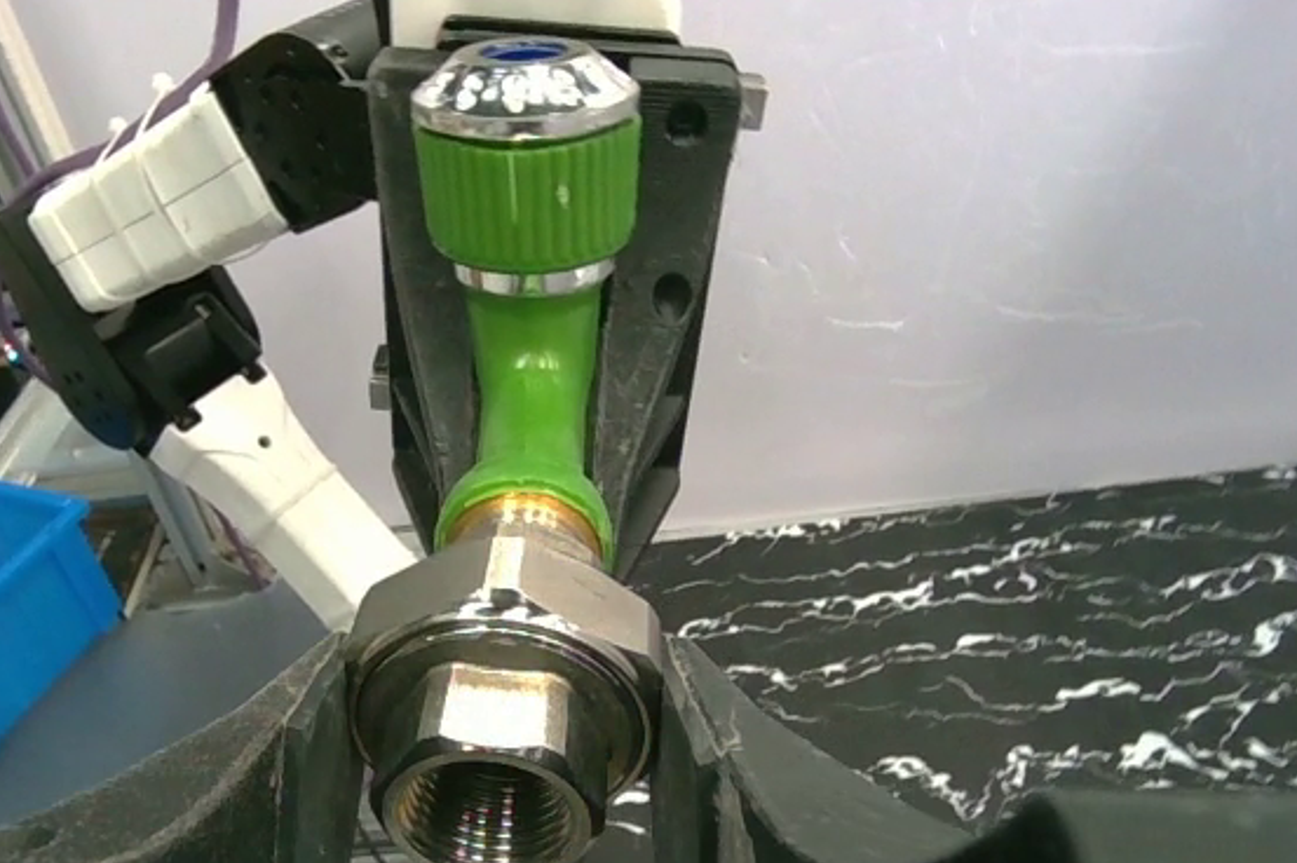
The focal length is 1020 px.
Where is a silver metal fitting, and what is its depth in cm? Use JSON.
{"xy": [519, 87], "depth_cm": 15.9}
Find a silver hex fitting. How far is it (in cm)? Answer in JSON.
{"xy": [505, 646], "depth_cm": 11.9}
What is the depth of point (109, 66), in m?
0.653
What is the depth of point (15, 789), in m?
0.722
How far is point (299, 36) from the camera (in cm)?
30.1
